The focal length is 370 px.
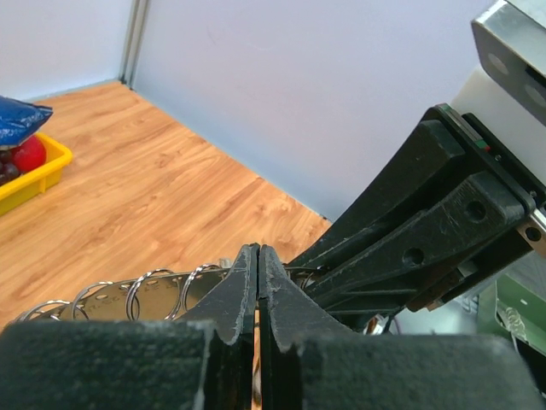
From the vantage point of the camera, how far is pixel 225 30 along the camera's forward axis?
83.6cm

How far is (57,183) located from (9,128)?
145mm

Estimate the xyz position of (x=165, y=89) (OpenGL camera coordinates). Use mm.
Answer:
(-283, 305, -965)

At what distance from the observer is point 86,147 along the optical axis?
2.322 feet

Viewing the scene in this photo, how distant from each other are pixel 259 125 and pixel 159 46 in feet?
1.06

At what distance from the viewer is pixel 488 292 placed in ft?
2.83

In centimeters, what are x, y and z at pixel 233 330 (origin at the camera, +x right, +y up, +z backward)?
(-0.8, -2.4, -7.1)

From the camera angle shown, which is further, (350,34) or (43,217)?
(350,34)

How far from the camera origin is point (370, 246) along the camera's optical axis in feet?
0.57

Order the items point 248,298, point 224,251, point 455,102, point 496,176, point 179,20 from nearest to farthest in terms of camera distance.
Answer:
point 248,298 → point 496,176 → point 455,102 → point 224,251 → point 179,20

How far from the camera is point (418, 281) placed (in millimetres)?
186

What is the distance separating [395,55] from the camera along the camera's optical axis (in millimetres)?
729

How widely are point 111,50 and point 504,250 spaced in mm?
965

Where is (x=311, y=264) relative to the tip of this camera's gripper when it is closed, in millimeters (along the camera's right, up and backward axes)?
(26, -11, -36)

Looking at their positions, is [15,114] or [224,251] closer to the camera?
[15,114]

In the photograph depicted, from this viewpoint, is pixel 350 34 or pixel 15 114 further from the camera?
pixel 350 34

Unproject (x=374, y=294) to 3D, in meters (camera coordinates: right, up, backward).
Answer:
(0.051, -0.045, -0.189)

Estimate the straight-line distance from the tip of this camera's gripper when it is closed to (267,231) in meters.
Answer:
0.61

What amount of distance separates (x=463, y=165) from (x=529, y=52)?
0.05 meters

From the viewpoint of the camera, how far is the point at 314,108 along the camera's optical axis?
0.84m

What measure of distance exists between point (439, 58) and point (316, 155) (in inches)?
12.59

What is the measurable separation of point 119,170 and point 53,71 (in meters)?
0.29

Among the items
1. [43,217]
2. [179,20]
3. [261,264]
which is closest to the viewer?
[261,264]

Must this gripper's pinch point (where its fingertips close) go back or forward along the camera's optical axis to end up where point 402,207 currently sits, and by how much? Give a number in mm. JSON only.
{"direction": "forward", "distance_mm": 21}

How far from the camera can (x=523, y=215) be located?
0.14 meters

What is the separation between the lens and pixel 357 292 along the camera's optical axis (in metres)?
0.18

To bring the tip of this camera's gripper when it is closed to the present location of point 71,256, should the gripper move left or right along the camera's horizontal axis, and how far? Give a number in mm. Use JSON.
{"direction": "left", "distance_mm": 289}
